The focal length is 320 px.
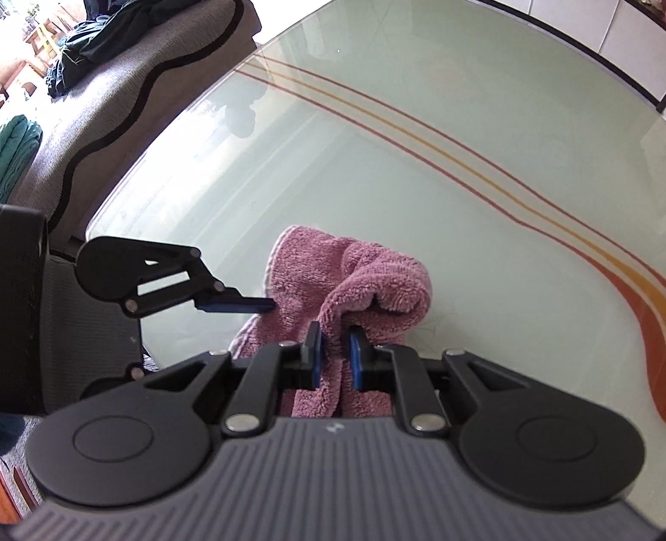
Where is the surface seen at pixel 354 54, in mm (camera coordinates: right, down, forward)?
(29, -291, 359)

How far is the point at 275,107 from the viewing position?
1.152ft

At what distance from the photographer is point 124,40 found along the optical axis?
1.957 feet

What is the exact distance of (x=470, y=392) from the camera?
0.07m

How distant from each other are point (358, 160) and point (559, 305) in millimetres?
243

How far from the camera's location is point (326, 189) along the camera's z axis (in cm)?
30.7

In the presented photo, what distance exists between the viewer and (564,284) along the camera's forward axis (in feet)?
0.79

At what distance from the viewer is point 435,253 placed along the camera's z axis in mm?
273

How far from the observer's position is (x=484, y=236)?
0.880 ft

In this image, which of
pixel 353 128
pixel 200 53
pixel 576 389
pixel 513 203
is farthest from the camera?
pixel 200 53

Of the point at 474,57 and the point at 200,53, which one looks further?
the point at 200,53

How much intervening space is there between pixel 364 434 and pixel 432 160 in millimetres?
294

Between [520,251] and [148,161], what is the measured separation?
0.46 metres

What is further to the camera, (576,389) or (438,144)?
(438,144)

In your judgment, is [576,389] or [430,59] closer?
[576,389]

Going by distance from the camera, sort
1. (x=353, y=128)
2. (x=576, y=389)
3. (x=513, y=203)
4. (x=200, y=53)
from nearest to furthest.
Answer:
(x=576, y=389), (x=513, y=203), (x=353, y=128), (x=200, y=53)

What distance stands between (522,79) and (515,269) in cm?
27.3

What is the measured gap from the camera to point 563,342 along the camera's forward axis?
0.23 meters

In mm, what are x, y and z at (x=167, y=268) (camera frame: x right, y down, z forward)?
(-126, -1, 219)

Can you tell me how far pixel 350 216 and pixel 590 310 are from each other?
254 millimetres

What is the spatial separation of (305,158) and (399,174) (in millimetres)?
99

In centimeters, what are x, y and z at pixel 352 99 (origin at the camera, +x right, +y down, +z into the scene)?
(2.2, -20.1, 33.5)

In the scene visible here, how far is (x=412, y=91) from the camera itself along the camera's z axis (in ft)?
1.07
